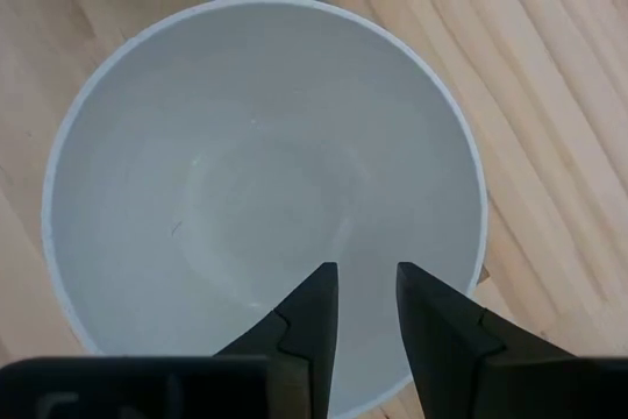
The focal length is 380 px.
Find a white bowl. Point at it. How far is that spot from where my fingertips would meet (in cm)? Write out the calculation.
Where the fingertips would meet: pixel (374, 277), depth ≈ 10.9 cm
White bowl: pixel (263, 155), depth ≈ 22.2 cm
Forward = object depth − fingertip depth = 22.2 − 10.9 = 11.3 cm
Right of the fingertips ≈ -5.4 cm
Down from the fingertips ≈ -5.2 cm
Distance = √(forward² + right² + down²) = √(11.3² + (-5.4)² + (-5.2)²) = 13.6 cm
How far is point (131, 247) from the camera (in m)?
0.168
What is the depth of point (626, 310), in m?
0.263
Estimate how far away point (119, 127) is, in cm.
14.9
